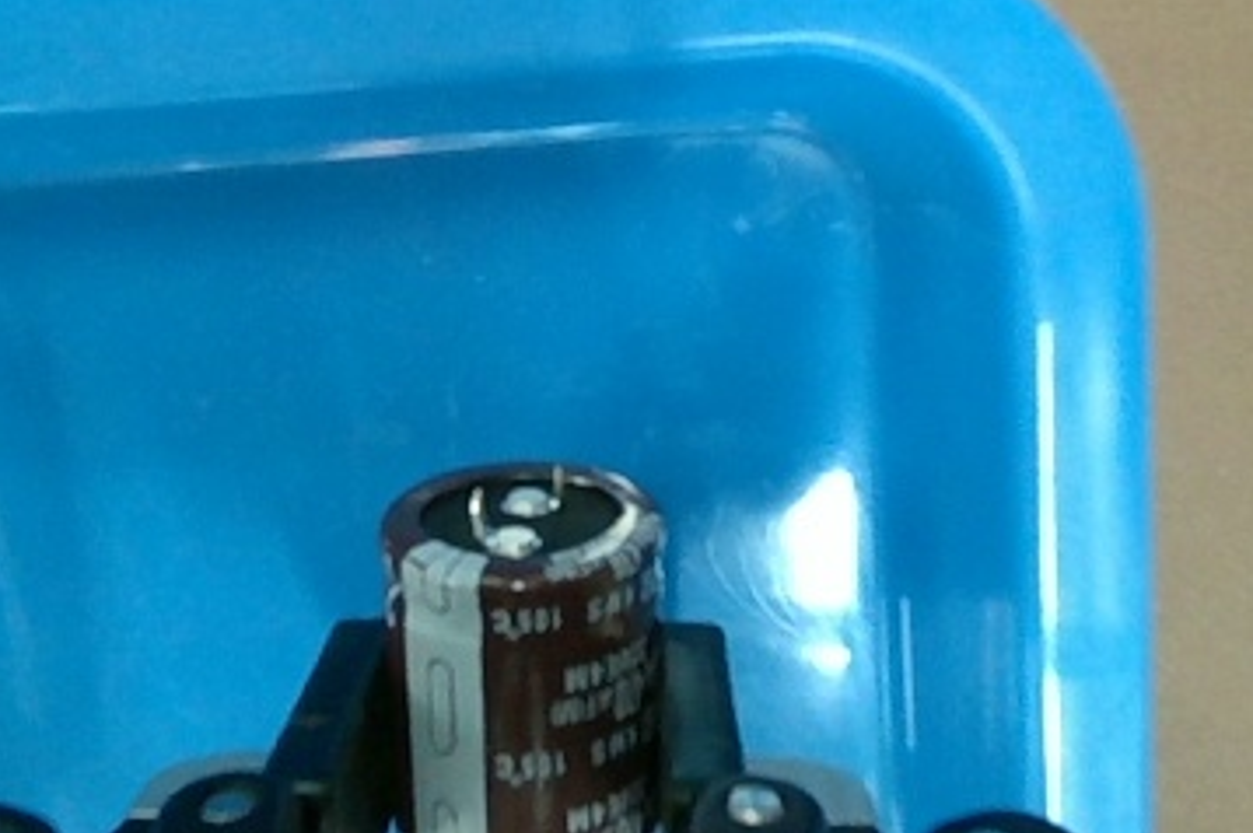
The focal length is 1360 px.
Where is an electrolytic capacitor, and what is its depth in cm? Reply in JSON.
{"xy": [523, 729], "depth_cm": 13.7}
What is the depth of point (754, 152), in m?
0.167
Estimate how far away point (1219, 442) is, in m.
0.176
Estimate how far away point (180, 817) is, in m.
0.117
